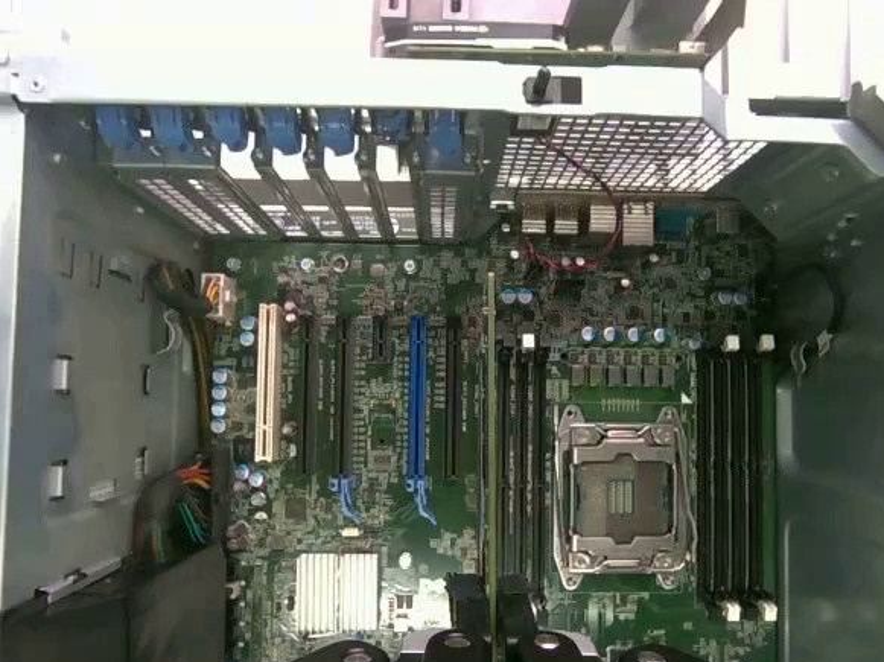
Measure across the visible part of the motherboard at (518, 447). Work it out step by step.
True size ≈ 30.8 cm
Endpoints: (231, 449), (771, 446)
Apparent size = √((771 - 231)² + (449 - 446)²) = 540 px
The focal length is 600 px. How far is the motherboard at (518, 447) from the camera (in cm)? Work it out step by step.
Distance from the camera = focal length × true size / apparent size = 600 × 30.8 / 540 = 34.2 cm
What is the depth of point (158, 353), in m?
0.292
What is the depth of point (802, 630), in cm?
32.1
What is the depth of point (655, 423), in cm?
34.1
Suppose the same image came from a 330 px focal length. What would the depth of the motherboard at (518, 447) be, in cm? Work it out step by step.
Distance from the camera = focal length × true size / apparent size = 330 × 30.8 / 540 = 18.8 cm
